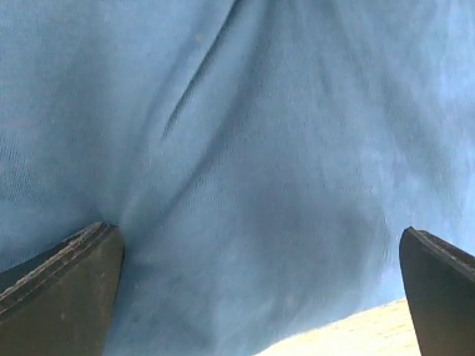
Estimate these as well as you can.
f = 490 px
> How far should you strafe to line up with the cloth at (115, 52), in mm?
Left: 40 millimeters.
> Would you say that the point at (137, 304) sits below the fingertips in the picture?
Yes.
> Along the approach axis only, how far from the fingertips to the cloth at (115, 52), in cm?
4 centimeters.
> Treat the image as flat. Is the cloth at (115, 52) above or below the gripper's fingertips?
Above.
